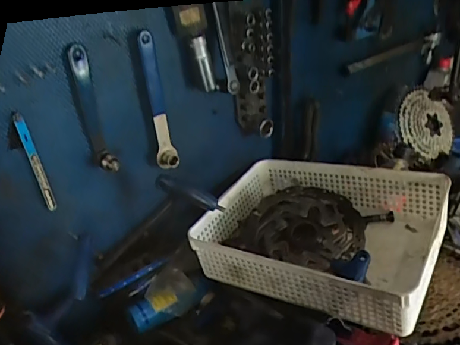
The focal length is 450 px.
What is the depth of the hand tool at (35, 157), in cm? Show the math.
Opposite edges: (15, 112), (54, 210)
Physical size across the view ≈ 12.7 cm
Apparent size = √((54 − 15)² + (210 − 112)²) = 105 px
Distance from the camera = focal length × physical size / apparent size = 450 × 12.7 / 105 = 54.4 cm
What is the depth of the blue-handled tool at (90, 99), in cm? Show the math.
Opposite edges: (71, 44), (109, 171)
Physical size across the view ≈ 16.2 cm
Apparent size = √((109 − 71)² + (171 − 44)²) = 133 px
Distance from the camera = focal length × physical size / apparent size = 450 × 16.2 / 133 = 54.8 cm
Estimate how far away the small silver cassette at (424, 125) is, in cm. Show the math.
Opposite edges: (425, 90), (425, 160)
Physical size across the view ≈ 16.7 cm
Apparent size = 160 − 90 = 70 px
Distance from the camera = focal length × physical size / apparent size = 450 × 16.7 / 70 = 107.4 cm
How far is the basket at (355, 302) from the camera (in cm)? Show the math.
Opposite edges: (188, 229), (424, 300)
Physical size across the view ≈ 36.8 cm
Apparent size = √((424 − 188)² + (300 − 229)²) = 246 px
Distance from the camera = focal length × physical size / apparent size = 450 × 36.8 / 246 = 67.3 cm
